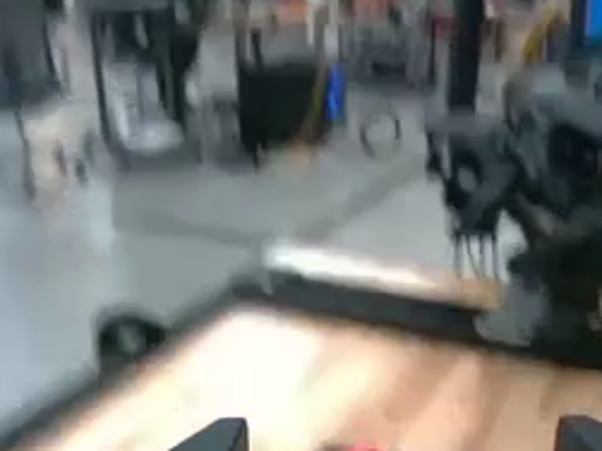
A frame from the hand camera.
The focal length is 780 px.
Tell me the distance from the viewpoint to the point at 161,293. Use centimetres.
274.8cm

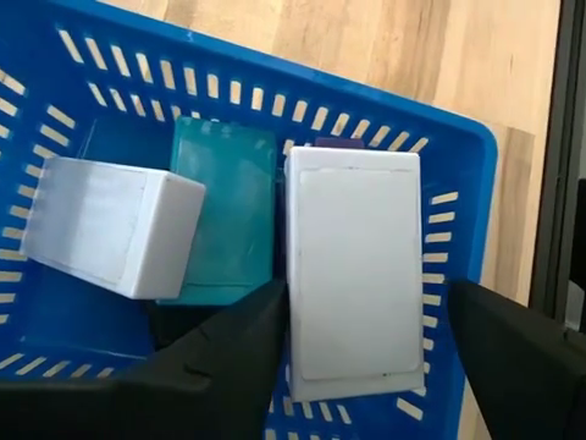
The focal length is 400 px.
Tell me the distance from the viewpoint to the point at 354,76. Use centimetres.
18.2cm

